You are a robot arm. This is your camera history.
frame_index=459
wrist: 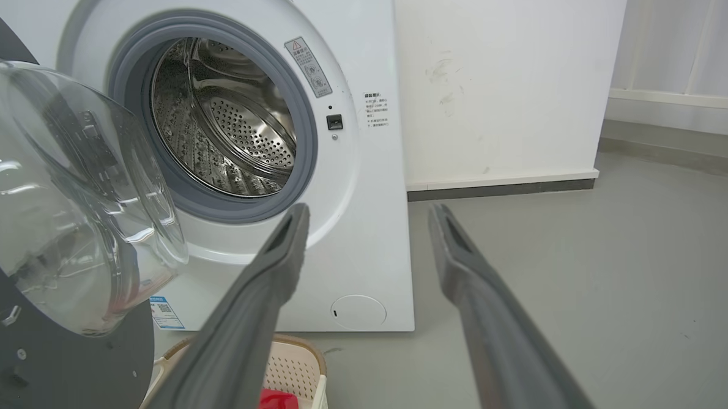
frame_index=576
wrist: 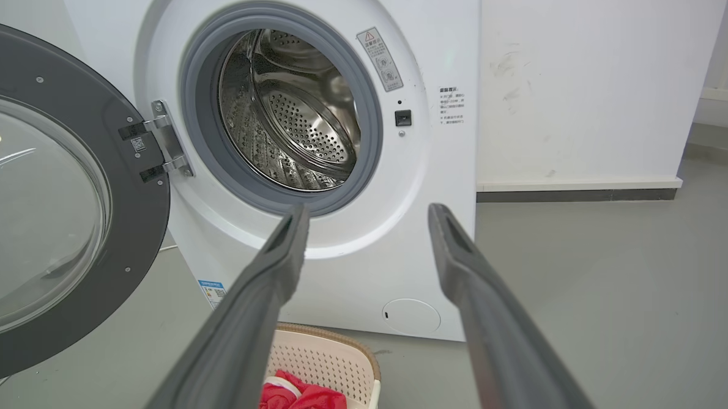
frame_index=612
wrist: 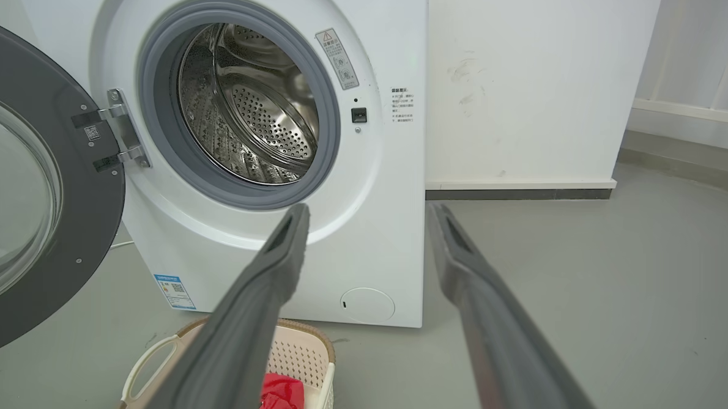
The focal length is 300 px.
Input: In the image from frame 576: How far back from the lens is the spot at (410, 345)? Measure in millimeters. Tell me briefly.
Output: The scene depth at the spot at (410, 345) is 647 mm.
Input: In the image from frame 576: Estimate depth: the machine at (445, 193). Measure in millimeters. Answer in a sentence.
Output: From the look of it, the machine at (445, 193) is 439 mm from the camera.
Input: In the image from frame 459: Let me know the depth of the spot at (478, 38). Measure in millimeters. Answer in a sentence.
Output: The estimated depth of the spot at (478, 38) from the camera is 855 mm.
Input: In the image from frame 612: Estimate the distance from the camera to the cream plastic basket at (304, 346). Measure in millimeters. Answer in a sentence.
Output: Seen from the camera, the cream plastic basket at (304, 346) lies at a depth of 539 mm.
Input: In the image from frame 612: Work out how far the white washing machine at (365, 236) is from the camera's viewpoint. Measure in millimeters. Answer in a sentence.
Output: The white washing machine at (365, 236) sits 533 mm from the camera.
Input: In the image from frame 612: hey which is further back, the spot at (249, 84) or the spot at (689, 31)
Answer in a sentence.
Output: In terms of distance to the camera, between the spot at (249, 84) and the spot at (689, 31) the larger belongs to the spot at (689, 31).
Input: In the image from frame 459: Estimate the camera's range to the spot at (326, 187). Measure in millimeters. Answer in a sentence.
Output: Along the camera's viewing axis, the spot at (326, 187) is 495 mm out.
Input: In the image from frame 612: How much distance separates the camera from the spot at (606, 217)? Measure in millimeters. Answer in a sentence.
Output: From the look of it, the spot at (606, 217) is 957 mm from the camera.
